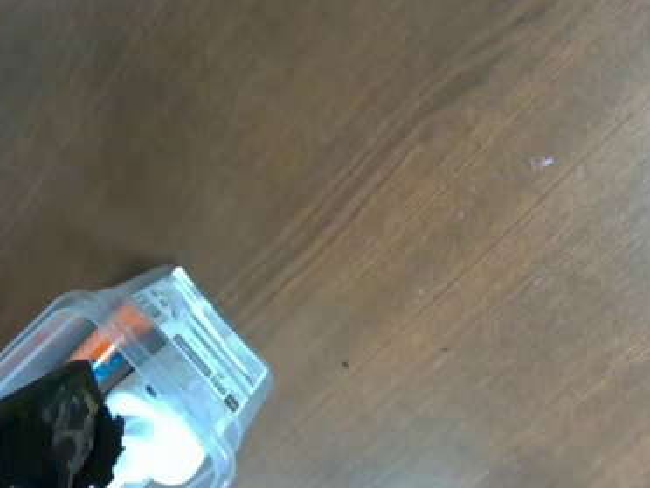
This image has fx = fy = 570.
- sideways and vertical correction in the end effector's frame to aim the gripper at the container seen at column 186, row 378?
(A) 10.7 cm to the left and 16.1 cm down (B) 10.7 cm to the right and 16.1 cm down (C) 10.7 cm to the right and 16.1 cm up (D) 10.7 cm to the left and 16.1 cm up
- A
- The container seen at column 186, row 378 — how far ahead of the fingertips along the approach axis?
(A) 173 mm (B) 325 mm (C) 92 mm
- A
